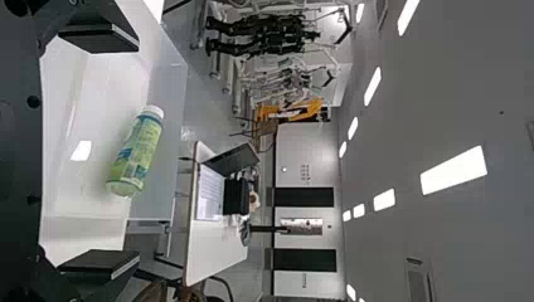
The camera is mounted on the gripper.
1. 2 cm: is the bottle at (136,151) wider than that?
Yes.
